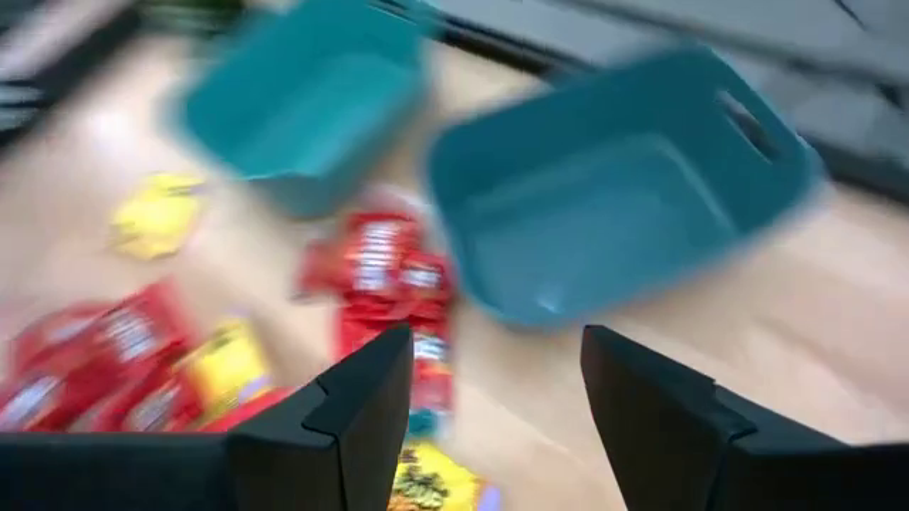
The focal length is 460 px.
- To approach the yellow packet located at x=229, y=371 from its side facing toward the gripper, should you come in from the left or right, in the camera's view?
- Right
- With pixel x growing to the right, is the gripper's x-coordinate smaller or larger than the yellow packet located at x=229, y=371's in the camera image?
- Larger
